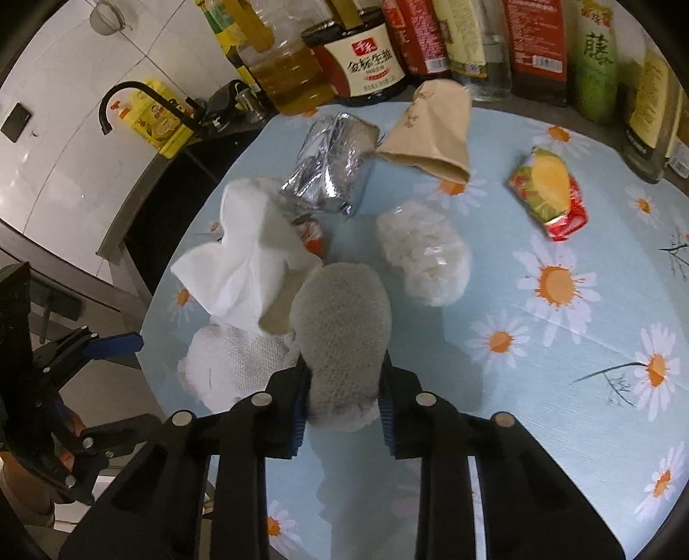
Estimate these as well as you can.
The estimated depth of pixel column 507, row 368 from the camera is 12 cm.
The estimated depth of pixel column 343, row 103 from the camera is 27 cm.
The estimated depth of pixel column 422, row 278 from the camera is 12 cm.
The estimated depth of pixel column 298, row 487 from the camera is 14 cm.
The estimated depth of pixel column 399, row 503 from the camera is 11 cm.
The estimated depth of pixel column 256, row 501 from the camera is 4 cm.
